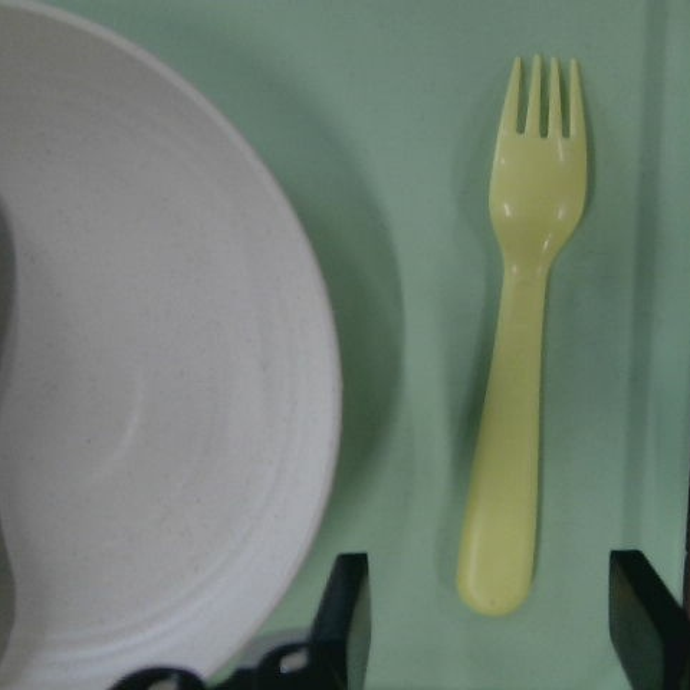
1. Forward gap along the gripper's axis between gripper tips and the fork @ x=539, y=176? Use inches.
1.2 inches
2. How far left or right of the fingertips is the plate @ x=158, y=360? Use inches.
left: 3.7 inches
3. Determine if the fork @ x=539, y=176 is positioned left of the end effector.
no
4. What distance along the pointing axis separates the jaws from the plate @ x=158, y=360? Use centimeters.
3.8 centimeters
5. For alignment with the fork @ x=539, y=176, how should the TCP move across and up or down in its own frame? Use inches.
right: 0.6 inches, then up: 4.0 inches
